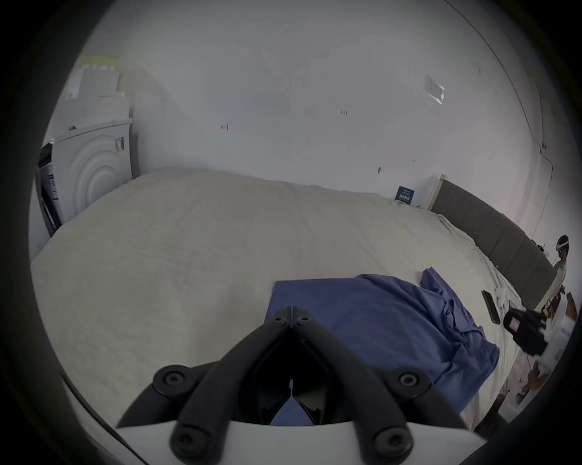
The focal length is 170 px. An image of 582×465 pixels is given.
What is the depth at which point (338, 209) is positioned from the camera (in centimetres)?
67.8

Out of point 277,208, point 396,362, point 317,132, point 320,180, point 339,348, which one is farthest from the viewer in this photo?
point 320,180

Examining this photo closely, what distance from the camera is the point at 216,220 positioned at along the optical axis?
17.10 inches

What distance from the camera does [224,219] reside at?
0.45 meters

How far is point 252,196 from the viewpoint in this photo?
62.4 cm

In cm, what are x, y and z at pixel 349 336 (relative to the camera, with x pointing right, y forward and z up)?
(9.2, 23.4, -16.5)

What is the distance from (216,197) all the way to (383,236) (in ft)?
1.98

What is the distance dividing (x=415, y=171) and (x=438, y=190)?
0.27 meters

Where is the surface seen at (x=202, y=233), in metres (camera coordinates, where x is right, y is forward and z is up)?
(-0.213, 0.376, -0.002)

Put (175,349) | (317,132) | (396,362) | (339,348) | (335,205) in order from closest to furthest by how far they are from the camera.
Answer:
(339,348), (175,349), (396,362), (335,205), (317,132)

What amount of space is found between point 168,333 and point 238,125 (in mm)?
960

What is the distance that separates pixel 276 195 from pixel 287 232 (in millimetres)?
274

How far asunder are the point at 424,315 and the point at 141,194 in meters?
0.94

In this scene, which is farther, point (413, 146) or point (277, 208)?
point (413, 146)

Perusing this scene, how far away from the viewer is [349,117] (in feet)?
2.66

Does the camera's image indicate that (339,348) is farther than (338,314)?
No

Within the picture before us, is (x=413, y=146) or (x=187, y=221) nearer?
(x=187, y=221)

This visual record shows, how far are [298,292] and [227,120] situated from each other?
93.4cm

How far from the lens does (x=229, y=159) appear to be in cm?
88.8

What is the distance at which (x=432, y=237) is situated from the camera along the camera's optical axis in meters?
0.64

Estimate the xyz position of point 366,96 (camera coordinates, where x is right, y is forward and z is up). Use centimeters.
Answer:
(44.1, 73.6, 80.1)

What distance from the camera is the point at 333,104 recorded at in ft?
2.52

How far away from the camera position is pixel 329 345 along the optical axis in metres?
0.07
